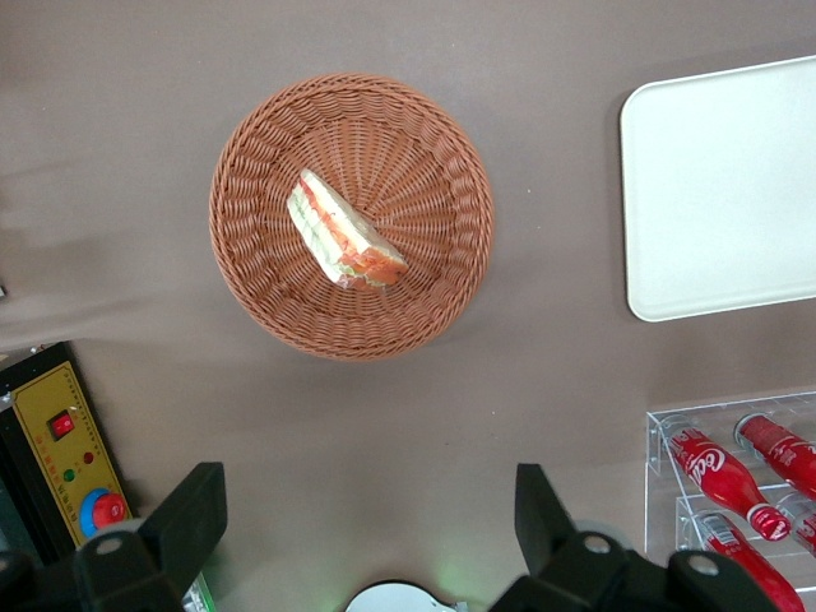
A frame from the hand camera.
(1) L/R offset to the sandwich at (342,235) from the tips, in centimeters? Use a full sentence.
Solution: Measured left/right from the fingertips, the sandwich at (342,235) sits 4.9 centimeters to the left.
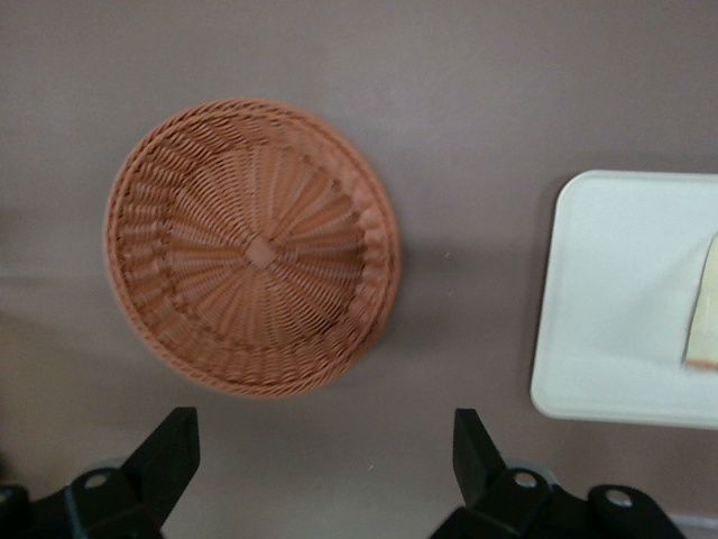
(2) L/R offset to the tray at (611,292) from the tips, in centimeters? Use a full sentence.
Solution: Measured left/right from the fingertips, the tray at (611,292) sits 27.4 centimeters to the right.
